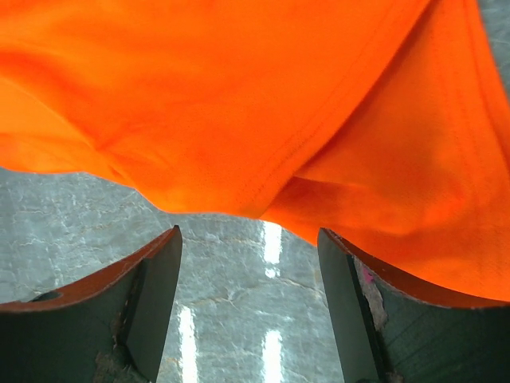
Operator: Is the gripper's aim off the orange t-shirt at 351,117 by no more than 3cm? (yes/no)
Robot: No.
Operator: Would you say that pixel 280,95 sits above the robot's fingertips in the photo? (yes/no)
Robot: Yes.
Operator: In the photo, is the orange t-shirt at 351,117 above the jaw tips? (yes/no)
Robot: Yes.
